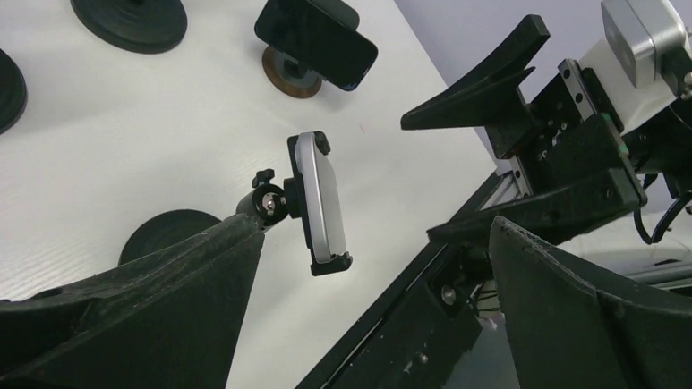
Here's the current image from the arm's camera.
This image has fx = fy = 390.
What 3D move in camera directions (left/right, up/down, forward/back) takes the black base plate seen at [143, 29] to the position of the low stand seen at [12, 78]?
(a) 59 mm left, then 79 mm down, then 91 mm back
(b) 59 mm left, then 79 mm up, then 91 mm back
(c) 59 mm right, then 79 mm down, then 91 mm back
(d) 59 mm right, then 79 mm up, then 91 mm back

a

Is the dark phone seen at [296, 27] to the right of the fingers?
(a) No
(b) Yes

a

